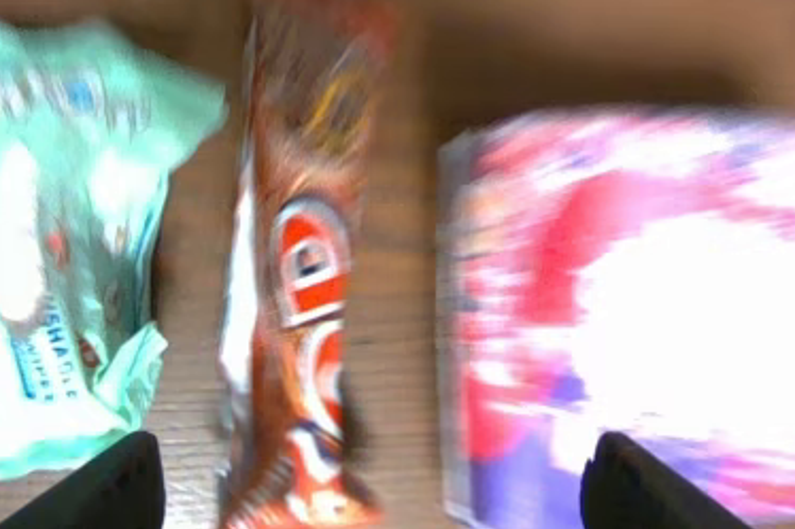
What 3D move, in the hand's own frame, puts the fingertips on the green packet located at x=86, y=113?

72 millimeters to the left, 22 millimeters up and 97 millimeters forward

